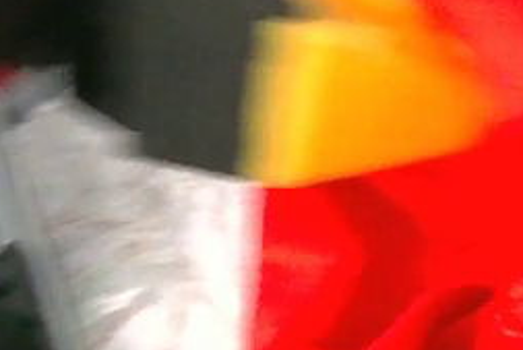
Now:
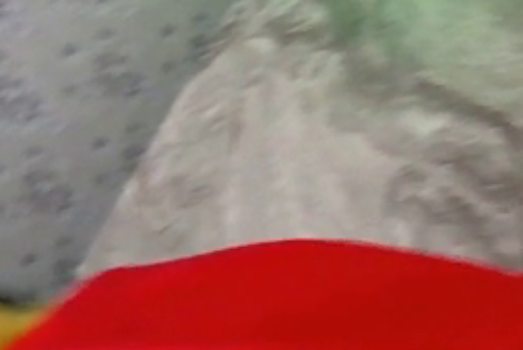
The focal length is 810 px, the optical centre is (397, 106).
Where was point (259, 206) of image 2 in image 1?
hidden
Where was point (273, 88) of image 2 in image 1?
out of view
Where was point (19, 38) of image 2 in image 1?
out of view
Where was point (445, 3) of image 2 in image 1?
out of view
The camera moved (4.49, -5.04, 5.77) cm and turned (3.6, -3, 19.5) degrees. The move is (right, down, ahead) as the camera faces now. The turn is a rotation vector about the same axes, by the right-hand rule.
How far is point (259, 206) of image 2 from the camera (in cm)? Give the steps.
Match in image 1: hidden, so can't triangulate
Depth ≈ 51.4 cm
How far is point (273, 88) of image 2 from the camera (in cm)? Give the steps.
Match in image 1: out of view, so can't triangulate
Depth ≈ 57.0 cm
